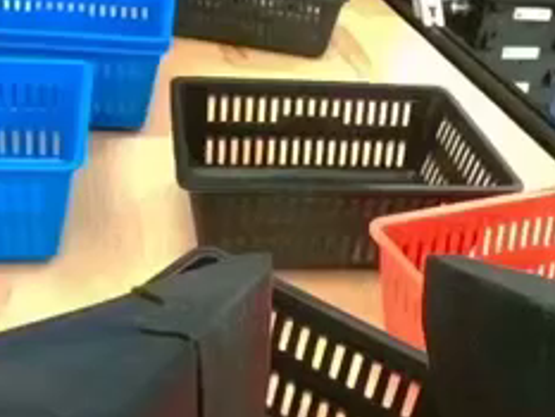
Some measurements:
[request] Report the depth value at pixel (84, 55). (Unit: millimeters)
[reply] roughly 468 mm
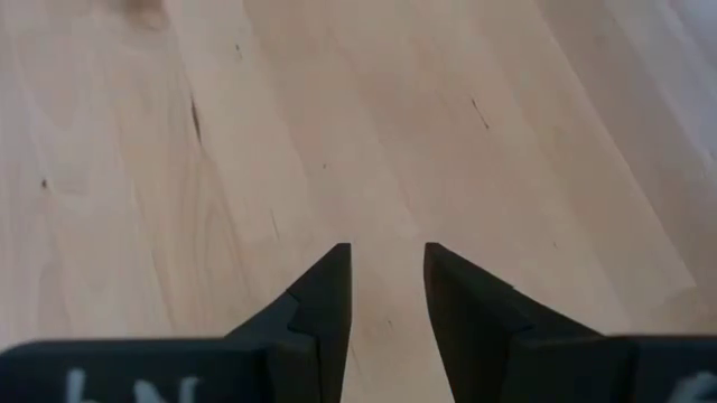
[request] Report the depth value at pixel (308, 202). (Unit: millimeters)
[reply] roughly 205 mm
